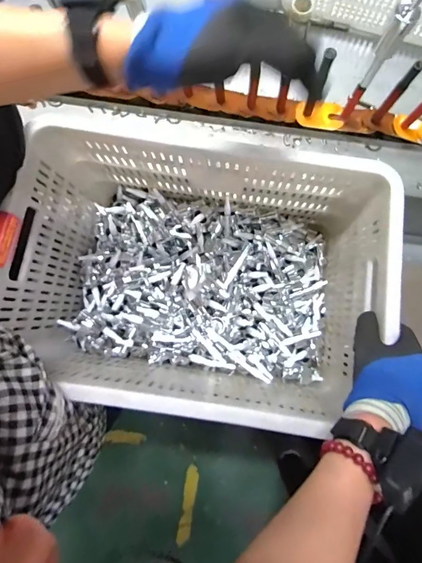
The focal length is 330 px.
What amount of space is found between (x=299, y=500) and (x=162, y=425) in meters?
1.263

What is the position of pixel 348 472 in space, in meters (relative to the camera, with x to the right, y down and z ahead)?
(0.128, 0.172, 0.316)

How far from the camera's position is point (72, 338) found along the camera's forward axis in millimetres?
684

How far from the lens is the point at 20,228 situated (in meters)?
0.467

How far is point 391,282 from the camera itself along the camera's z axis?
42.5 cm

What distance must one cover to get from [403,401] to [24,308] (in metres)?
0.515

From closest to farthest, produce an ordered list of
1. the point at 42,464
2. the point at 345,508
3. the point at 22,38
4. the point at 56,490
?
the point at 22,38
the point at 345,508
the point at 42,464
the point at 56,490

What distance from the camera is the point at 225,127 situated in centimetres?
57.7

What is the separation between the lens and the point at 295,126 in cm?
56.1

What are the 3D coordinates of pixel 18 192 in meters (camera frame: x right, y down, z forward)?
(-0.261, -0.124, 0.456)

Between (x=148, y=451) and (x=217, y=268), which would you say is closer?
(x=217, y=268)

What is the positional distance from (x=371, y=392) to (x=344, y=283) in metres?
0.250

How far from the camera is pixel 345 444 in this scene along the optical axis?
331mm

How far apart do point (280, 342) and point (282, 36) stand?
50.9 cm

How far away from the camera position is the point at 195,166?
50.8 centimetres

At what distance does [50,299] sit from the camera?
0.588 metres

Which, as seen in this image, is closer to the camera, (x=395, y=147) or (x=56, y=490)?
(x=56, y=490)

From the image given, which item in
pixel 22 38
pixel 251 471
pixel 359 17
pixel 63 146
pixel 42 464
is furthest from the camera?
pixel 251 471

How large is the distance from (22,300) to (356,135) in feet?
2.016

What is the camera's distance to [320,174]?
18.03 inches

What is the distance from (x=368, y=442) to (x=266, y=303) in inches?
12.59

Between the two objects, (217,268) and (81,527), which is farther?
(81,527)

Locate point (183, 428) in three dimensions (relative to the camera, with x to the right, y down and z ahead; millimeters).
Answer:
(-106, 588, 1439)
